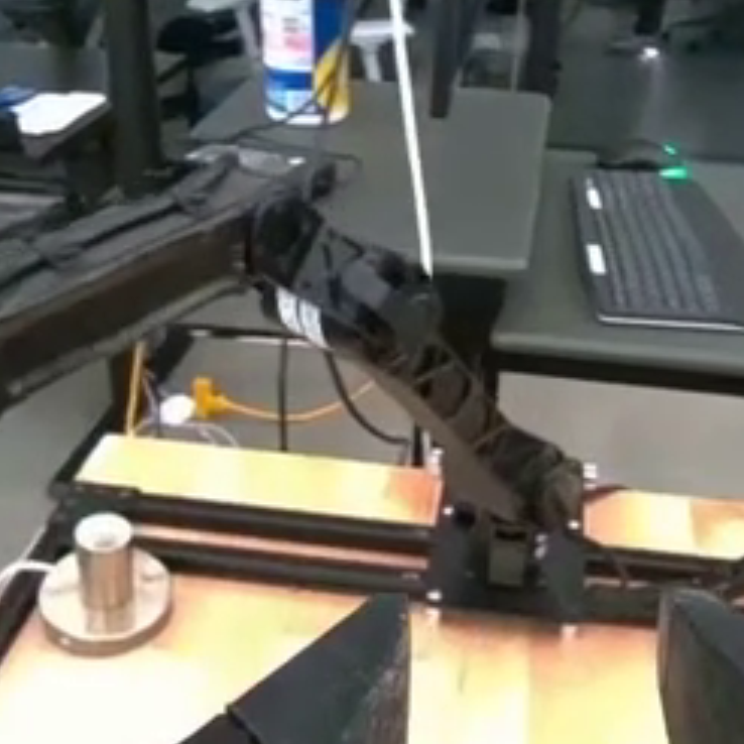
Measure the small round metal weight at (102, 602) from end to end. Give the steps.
Actual size ~ 8.9 cm
Edge pixels: (73, 651), (136, 548)
Apparent size = sqrt((136 - 73)**2 + (651 - 548)**2) = 121 px
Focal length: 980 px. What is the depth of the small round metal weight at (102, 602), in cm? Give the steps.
Depth = focal length * actual size / apparent size = 980 * 8.9 / 121 = 72.1 cm
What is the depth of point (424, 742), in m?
0.685
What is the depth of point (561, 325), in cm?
103.5
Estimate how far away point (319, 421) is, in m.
2.546
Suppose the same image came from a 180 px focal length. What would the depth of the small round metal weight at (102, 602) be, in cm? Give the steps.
Depth = focal length * actual size / apparent size = 180 * 8.9 / 121 = 13.2 cm
